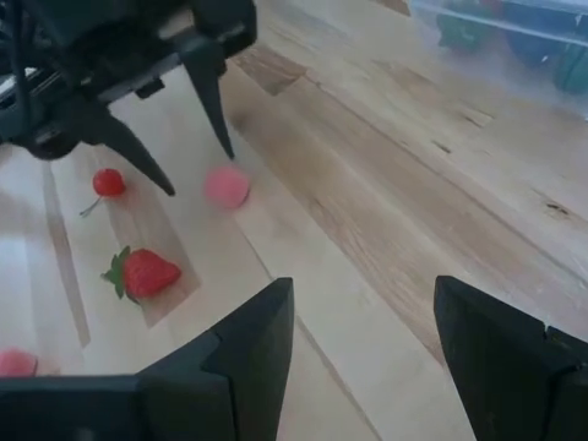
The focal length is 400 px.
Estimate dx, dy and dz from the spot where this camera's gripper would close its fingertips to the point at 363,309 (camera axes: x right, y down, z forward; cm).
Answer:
(1.9, 3.1, 11.3)

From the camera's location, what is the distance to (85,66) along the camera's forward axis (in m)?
0.265

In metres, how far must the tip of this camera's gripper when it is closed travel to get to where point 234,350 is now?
0.051

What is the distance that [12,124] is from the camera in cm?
26.7

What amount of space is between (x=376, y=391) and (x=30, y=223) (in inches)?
14.95

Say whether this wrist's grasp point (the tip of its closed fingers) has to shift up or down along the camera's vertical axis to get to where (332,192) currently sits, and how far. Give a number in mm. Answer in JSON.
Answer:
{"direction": "up", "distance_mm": 38}

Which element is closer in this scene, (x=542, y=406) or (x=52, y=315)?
(x=542, y=406)

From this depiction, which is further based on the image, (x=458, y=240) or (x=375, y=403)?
(x=458, y=240)

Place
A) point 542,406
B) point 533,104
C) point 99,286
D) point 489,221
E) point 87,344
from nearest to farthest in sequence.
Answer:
point 542,406 < point 489,221 < point 533,104 < point 87,344 < point 99,286

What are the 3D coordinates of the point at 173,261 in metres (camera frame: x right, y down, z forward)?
(-0.088, 0.030, 0.302)

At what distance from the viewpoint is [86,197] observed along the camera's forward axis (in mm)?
395

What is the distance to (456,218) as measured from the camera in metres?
0.223

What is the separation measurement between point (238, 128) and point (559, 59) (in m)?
0.243

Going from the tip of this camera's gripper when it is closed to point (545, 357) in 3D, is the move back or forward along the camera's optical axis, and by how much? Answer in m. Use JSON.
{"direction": "back", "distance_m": 0.049}

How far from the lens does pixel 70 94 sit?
0.272 m

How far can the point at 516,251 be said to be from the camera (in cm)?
19.9

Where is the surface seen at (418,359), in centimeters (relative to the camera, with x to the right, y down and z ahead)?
(6.2, 7.0, 19.4)

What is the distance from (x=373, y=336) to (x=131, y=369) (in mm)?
162

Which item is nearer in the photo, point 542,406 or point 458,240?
point 542,406

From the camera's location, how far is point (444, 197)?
0.233 m

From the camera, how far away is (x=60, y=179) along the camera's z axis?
17.02 inches

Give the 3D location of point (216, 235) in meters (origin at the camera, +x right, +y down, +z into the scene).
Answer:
(-0.056, 0.011, 0.297)

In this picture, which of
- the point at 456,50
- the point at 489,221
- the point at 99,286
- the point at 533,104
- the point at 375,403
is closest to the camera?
the point at 375,403

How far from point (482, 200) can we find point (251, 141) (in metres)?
0.191

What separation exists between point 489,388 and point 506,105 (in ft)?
0.744

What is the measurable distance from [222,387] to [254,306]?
0.030m

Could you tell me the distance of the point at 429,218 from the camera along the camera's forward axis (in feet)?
0.757
